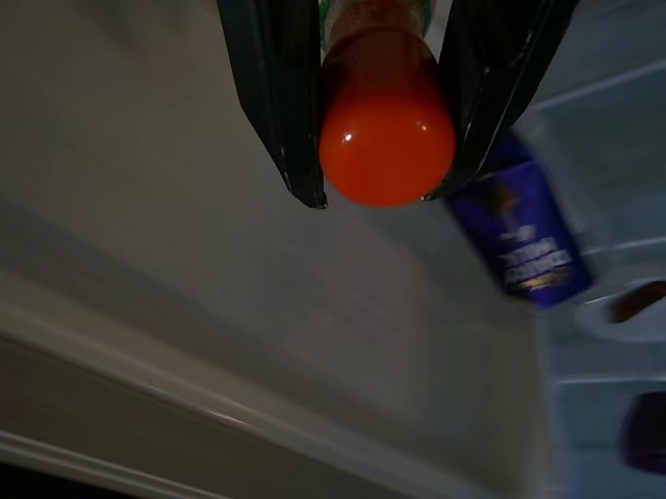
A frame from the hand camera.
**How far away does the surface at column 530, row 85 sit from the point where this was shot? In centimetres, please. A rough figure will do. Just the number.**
7

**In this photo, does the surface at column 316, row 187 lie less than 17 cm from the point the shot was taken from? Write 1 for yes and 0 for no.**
1

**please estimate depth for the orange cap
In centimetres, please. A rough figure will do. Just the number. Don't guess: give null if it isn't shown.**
7

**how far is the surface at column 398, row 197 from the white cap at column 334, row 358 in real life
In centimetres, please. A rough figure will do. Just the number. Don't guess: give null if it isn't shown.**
null

